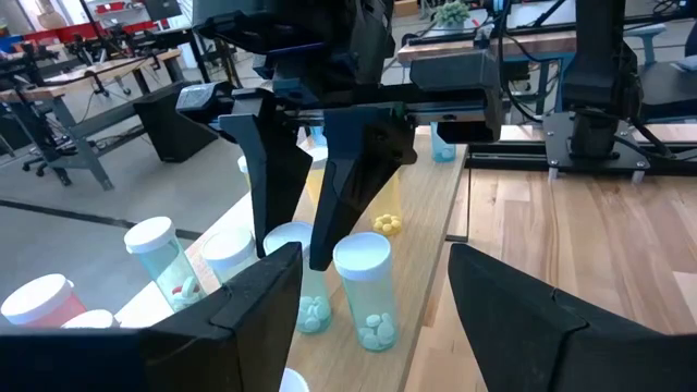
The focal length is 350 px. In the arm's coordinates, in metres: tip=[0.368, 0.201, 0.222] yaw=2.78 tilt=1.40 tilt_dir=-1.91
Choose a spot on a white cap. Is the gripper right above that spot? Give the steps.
White cap: at (364, 249)
Where the gripper would land: below the picture
Gap right in the picture ≈ -0.009 m
Gap up in the picture ≈ 0.040 m
Picture right, in the arm's axes = (cos(yaw), sin(yaw)) = (cos(2.78), sin(2.78)) = (-0.935, 0.354)
Picture up, in the arm's axes = (-sin(yaw), cos(yaw)) = (-0.354, -0.935)
Move = gap right × picture right + gap up × picture up = -0.009 × (-0.935, 0.354) + 0.040 × (-0.354, -0.935) = (-0.006, -0.041) m
New position = tip + move = (0.368, 0.201) + (-0.006, -0.041) = (0.362, 0.160) m
Distance to move = √((-0.006)² + (-0.041)²) = 0.041 m
Lined up (within 0.02 m)? 0.041 ≥ 0.02, so no
